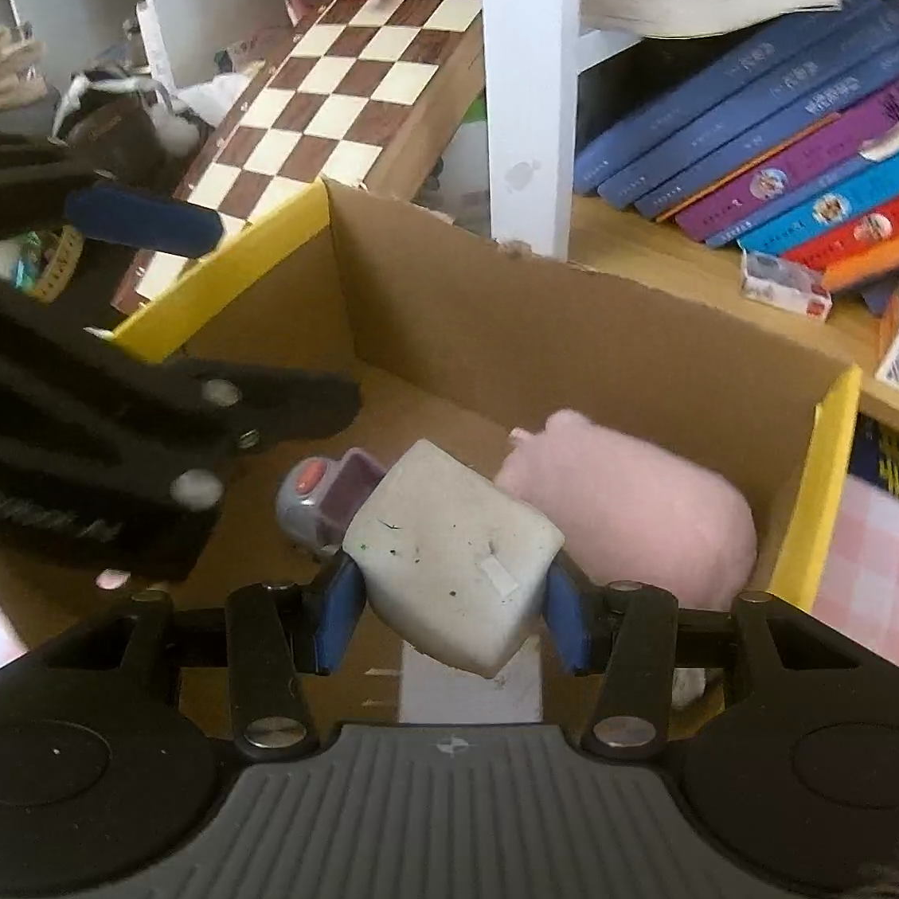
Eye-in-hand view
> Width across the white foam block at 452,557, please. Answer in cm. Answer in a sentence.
Width-wise, the white foam block at 452,557 comes in at 4.7 cm.
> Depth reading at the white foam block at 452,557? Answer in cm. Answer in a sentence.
From the lens, the white foam block at 452,557 is about 13.2 cm away.
